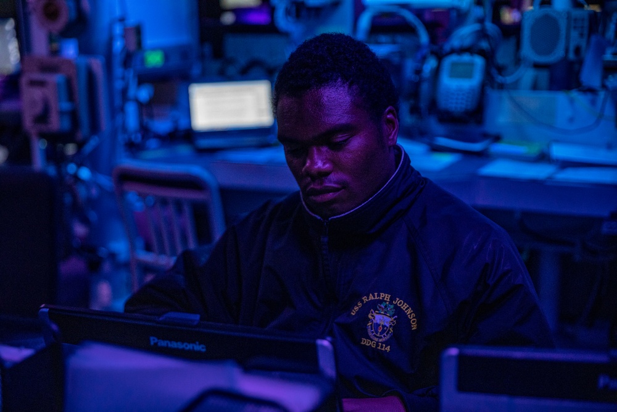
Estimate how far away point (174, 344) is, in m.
0.593
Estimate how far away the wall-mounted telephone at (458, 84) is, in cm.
270.7
